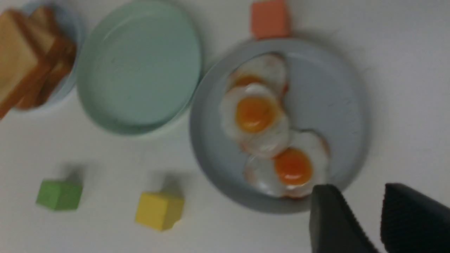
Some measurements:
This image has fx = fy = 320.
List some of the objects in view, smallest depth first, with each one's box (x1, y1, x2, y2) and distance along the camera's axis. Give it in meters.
fried egg: [244, 131, 329, 198]; 0.312 m
gray plate: [190, 39, 369, 213]; 0.322 m
fried egg: [219, 83, 290, 158]; 0.323 m
orange cube: [251, 0, 291, 39]; 0.324 m
yellow cube: [135, 192, 184, 231]; 0.329 m
fried egg: [227, 53, 288, 98]; 0.340 m
green cube: [36, 180, 83, 211]; 0.386 m
bread slice: [0, 9, 52, 118]; 0.403 m
bread slice: [14, 12, 71, 109]; 0.412 m
light green plate: [77, 0, 201, 134]; 0.414 m
bread slice: [30, 6, 76, 106]; 0.444 m
light blue plate: [13, 0, 85, 113]; 0.469 m

